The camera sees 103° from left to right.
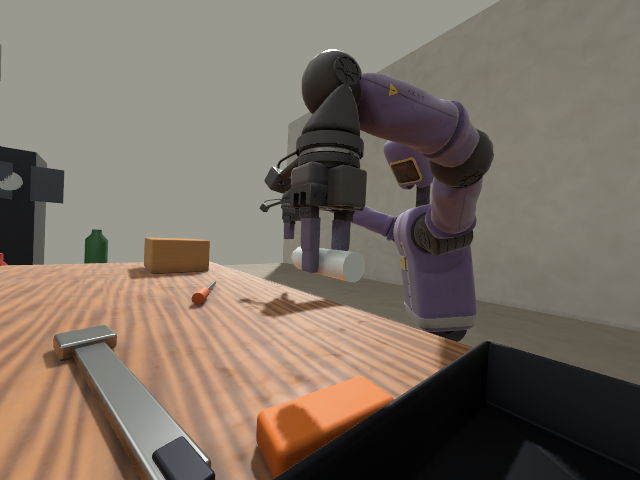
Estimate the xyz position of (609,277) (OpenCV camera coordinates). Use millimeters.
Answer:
(3943, 511, 3437)

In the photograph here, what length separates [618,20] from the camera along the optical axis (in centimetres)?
343.8

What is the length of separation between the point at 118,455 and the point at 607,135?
5519 millimetres

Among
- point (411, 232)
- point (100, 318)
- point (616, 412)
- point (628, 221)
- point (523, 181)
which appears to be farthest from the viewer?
point (523, 181)

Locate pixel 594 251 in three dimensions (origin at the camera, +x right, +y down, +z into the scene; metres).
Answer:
(3.861, 0.162, 3.550)

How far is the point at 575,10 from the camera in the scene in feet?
12.35

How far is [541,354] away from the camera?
2.41 m

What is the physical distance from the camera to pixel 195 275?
1023 millimetres

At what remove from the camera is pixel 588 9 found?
12.007ft

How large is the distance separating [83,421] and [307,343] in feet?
0.88

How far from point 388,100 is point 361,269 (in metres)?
0.17

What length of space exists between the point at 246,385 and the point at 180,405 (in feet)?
0.22

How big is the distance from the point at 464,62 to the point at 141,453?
6.67 meters

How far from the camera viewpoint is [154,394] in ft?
0.88

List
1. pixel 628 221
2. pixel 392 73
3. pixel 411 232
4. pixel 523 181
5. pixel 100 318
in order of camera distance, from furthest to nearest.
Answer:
pixel 392 73 > pixel 523 181 > pixel 628 221 > pixel 411 232 > pixel 100 318

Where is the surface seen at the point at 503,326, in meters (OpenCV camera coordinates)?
(2.327, 1.097, 3.201)

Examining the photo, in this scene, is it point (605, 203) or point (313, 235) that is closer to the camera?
point (313, 235)

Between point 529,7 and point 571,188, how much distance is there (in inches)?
123.33

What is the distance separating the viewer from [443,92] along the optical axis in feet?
17.19

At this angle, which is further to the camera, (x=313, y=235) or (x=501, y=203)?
(x=501, y=203)

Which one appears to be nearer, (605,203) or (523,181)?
(605,203)

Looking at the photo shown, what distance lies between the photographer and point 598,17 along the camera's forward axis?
358.2 cm

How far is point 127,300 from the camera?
2.034ft
